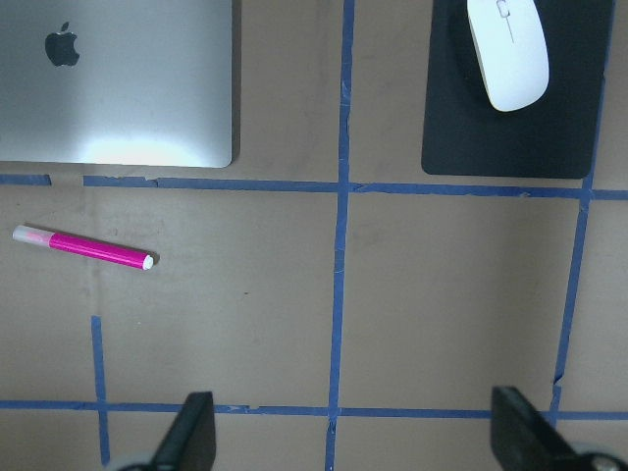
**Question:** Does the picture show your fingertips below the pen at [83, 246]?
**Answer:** yep

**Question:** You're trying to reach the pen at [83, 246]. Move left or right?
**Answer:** left

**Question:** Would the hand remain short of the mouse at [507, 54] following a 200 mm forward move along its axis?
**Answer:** yep

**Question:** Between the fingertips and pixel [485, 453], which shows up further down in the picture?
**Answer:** pixel [485, 453]

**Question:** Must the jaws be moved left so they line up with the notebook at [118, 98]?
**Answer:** yep

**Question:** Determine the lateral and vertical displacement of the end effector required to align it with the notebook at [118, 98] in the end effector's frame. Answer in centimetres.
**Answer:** 19.3 cm left, 15.3 cm up

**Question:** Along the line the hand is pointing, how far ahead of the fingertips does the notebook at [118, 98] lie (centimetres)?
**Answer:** approximately 27.4 cm

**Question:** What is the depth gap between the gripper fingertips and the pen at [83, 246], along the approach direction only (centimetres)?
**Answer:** approximately 28.2 cm

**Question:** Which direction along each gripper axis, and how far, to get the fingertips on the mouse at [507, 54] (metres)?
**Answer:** 0.154 m right, 0.188 m up, 0.259 m forward

